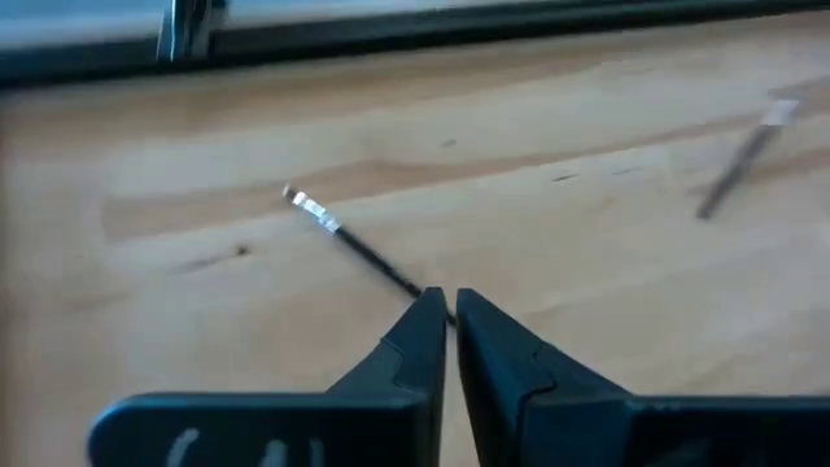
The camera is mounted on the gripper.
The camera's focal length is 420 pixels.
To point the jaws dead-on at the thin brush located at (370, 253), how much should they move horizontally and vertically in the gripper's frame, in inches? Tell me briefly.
It's 1.5 in left and 1.3 in down.
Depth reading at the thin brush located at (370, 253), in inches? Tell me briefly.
9.3 in or so.
